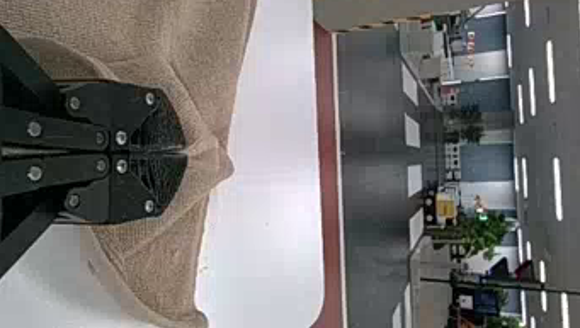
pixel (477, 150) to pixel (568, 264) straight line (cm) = 627
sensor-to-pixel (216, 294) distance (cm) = 34
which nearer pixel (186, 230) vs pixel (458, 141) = pixel (186, 230)
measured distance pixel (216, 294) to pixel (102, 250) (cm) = 13
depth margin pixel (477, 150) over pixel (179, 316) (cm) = 1196
